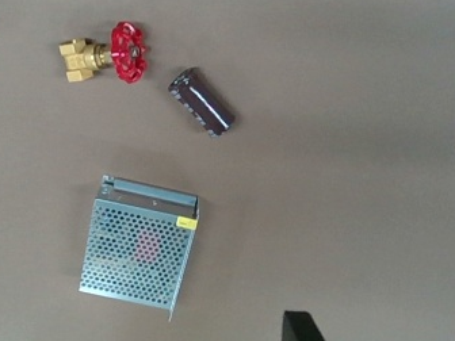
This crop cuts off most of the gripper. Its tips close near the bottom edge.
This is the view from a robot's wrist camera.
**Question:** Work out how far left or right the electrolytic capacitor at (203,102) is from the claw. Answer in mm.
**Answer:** I'd say 49 mm to the right.

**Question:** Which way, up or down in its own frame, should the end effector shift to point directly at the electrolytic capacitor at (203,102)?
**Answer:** Shift up.

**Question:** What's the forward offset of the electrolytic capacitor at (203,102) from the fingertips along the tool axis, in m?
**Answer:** Something like 0.311 m.

